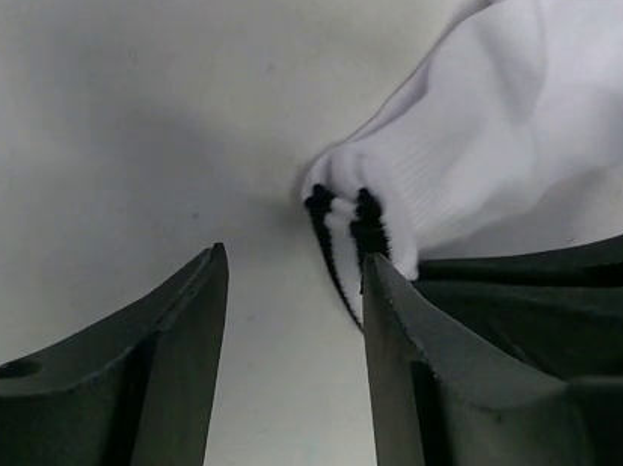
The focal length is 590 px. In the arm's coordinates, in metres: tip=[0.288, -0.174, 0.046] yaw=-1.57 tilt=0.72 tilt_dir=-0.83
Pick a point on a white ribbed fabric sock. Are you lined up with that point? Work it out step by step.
White ribbed fabric sock: at (552, 85)
Going straight down, the gripper lands at: (226, 205)
Offset right in the picture ≈ 0.139 m
Offset up in the picture ≈ 0.021 m
Picture right, in the arm's axes = (cos(yaw), sin(yaw)) = (cos(-1.57), sin(-1.57)) = (0.001, -1.000)
Picture up, in the arm's axes = (-sin(yaw), cos(yaw)) = (1.000, 0.001)
Move = offset right × picture right + offset up × picture up = 0.139 × (0.001, -1.000) + 0.021 × (1.000, 0.001) = (0.021, -0.139) m
New position = tip + move = (0.288, -0.174) + (0.021, -0.139) = (0.309, -0.313) m
Distance to move = √(0.021² + (-0.139)²) = 0.141 m
Lined up (within 0.02 m)? 0.141 ≥ 0.02, so no
